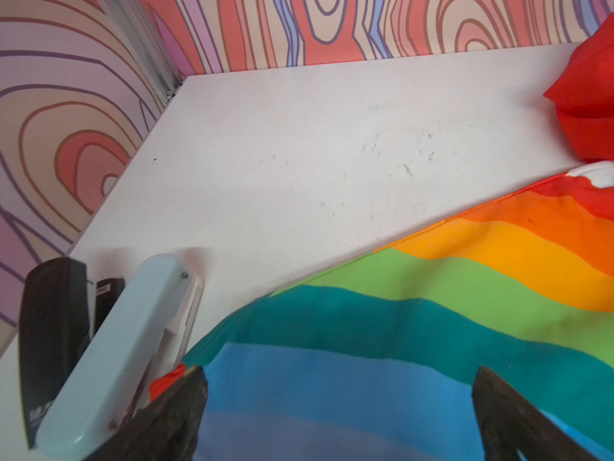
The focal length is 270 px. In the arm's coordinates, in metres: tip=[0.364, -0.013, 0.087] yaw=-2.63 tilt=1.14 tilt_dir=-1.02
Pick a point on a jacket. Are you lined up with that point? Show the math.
Jacket: at (488, 310)
Going straight down, the gripper lands at: (342, 405)
Error right in the image ≈ 0.088 m
Error up in the image ≈ 0.042 m
Image right, in the arm's axes = (cos(yaw), sin(yaw)) = (cos(-2.63), sin(-2.63)) = (-0.872, -0.490)
Image up, in the arm's axes = (-sin(yaw), cos(yaw)) = (0.490, -0.872)
Move = error right × image right + error up × image up = 0.088 × (-0.872, -0.490) + 0.042 × (0.490, -0.872) = (-0.056, -0.080) m
Goal = tip + move = (0.364, -0.013) + (-0.056, -0.080) = (0.308, -0.093) m
Length of the move = √((-0.056)² + (-0.080)²) = 0.098 m
Lined up (within 0.02 m)? 0.098 ≥ 0.02, so no
